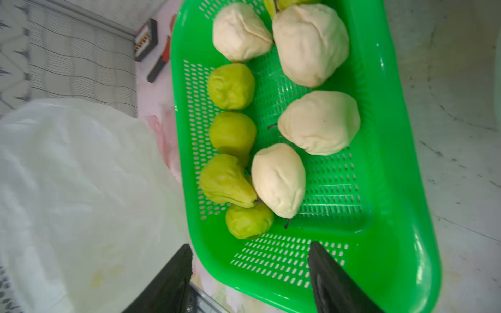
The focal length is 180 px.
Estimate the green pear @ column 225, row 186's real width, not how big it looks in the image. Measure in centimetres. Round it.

6 centimetres

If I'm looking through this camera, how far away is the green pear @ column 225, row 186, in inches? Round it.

9 inches

